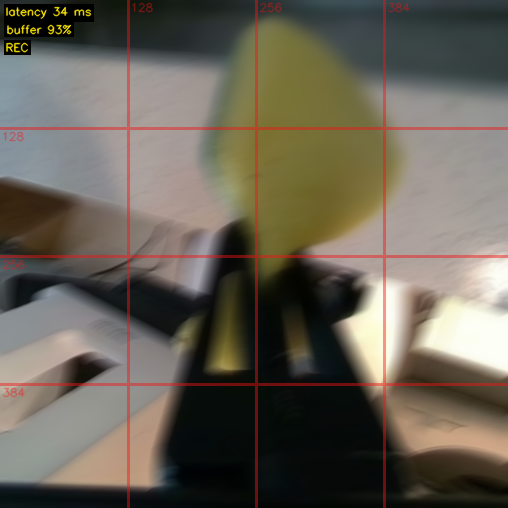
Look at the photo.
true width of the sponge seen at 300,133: 0.054 m
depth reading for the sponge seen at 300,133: 0.127 m
